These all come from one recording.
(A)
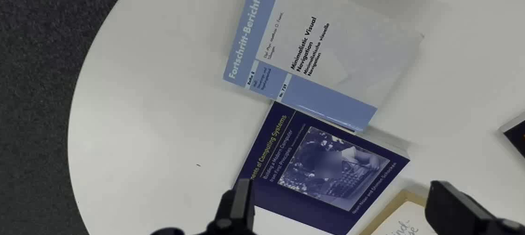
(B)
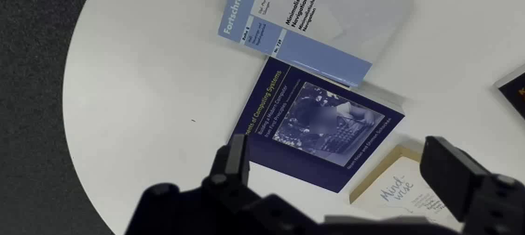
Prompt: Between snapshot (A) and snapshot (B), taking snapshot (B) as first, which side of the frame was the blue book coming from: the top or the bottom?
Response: The top.

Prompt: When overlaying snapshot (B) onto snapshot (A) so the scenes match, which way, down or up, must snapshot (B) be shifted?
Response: Down.

